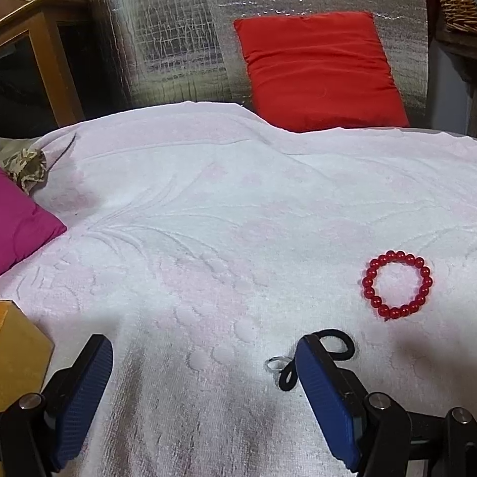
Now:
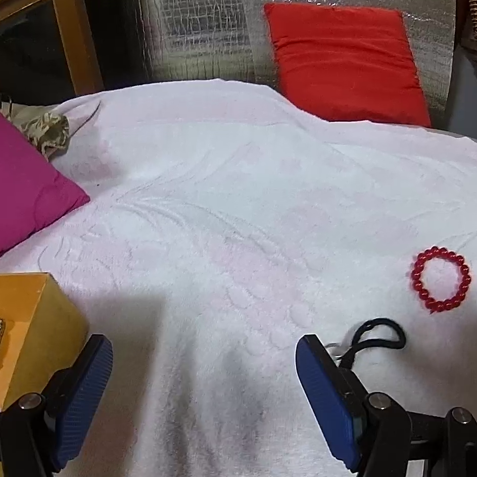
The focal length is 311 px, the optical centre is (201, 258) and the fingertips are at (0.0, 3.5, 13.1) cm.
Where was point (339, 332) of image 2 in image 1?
[284, 345]
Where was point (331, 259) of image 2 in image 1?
[279, 272]
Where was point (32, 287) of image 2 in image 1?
[0, 313]
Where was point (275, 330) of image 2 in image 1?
[217, 346]
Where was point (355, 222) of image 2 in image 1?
[309, 232]
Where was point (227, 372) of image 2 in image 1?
[168, 386]
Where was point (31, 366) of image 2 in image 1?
out of view
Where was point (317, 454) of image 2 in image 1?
[248, 465]
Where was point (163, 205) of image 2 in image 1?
[126, 231]
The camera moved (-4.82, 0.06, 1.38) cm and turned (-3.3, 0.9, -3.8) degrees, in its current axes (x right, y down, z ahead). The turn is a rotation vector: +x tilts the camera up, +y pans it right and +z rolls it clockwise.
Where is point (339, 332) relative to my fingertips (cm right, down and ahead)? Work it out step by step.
Match in image 1: (284, 345)
Lens distortion: too large to triangulate
Depth: about 20.2 cm
Right of the camera: about 9.9 cm
Down from the camera: about 5.3 cm
From the fingertips = (right, down, depth) - fingertips = (9.9, 5.3, 20.2) - (0.0, 3.5, 13.1) = (9.9, 1.8, 7.1) cm
Between the fingers? no
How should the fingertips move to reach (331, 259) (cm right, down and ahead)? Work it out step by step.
Match in image 1: (279, 272)
Lens distortion: too large to triangulate
Depth: about 24.8 cm
Right of the camera: about 11.1 cm
Down from the camera: about 0.1 cm
From the fingertips = (right, down, depth) - fingertips = (11.1, 0.1, 24.8) - (0.0, 3.5, 13.1) = (11.1, -3.4, 11.7) cm
Between the fingers? no
